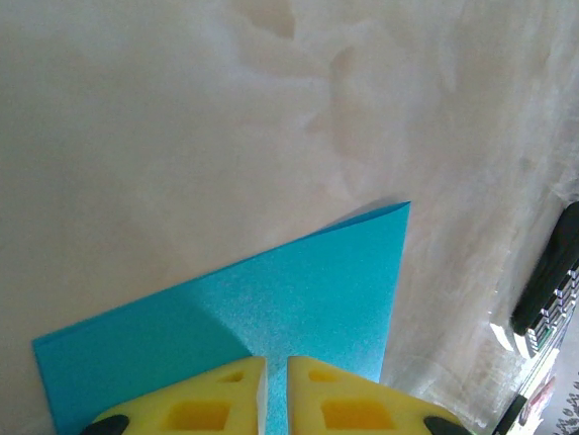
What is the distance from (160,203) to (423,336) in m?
0.141

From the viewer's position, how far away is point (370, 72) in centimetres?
8.9

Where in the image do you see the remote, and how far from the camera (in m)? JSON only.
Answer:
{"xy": [561, 277], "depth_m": 0.285}

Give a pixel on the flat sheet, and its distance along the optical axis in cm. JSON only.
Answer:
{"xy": [298, 297], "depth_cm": 9.3}

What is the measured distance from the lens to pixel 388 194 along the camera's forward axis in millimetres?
111

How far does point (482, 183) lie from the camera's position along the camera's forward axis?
0.162 meters

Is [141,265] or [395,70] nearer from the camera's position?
[141,265]

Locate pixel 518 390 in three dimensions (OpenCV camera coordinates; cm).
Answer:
(26.7, 20.1, 46.4)

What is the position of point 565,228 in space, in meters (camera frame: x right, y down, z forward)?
(0.203, 0.008, 0.298)

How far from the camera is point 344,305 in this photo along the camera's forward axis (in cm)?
11.0

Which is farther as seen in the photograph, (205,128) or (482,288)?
(482,288)

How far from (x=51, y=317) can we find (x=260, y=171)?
4.1 centimetres

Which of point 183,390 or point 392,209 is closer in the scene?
point 183,390

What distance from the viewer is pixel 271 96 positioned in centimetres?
7.1

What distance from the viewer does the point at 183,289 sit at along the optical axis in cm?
6.8

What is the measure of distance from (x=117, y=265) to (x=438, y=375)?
19.2 cm

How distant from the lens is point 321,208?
9.1 cm

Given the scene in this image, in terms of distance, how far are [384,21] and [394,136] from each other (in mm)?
28

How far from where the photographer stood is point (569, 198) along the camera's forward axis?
0.308 metres
